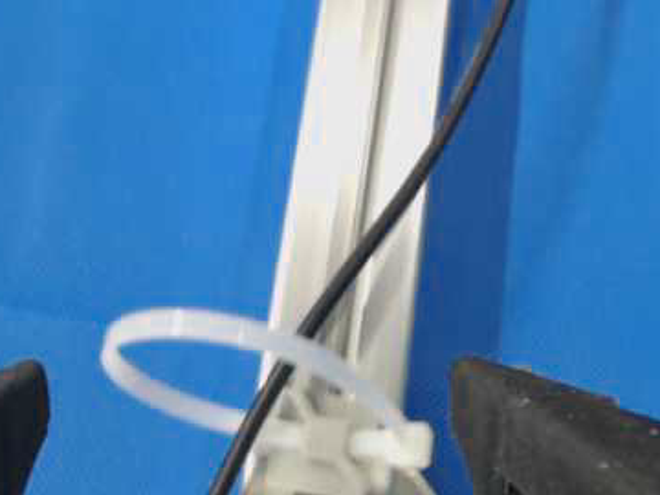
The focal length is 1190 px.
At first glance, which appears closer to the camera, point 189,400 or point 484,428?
point 484,428

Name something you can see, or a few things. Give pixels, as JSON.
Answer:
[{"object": "wire", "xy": [406, 193]}, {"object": "ring", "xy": [167, 330]}]

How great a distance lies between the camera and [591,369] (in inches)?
10.69

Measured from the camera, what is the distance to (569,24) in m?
0.31

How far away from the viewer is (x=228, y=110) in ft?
0.97

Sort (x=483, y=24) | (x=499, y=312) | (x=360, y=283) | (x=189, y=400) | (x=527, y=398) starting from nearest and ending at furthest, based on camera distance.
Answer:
(x=527, y=398) < (x=189, y=400) < (x=360, y=283) < (x=499, y=312) < (x=483, y=24)

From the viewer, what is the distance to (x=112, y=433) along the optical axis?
0.845 ft

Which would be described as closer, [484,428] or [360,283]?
[484,428]

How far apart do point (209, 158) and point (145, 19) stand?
4.3 cm

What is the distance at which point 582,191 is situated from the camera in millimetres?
292

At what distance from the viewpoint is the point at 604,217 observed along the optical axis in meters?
0.29

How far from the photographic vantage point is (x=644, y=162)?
0.971 ft

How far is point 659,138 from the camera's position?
0.982 ft

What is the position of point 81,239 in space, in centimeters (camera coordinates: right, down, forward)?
(-5.8, -0.2, 27.7)

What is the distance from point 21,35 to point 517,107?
0.12 m

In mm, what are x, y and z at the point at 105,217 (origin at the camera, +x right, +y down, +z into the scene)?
(-53, -7, 280)

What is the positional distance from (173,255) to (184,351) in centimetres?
2.4
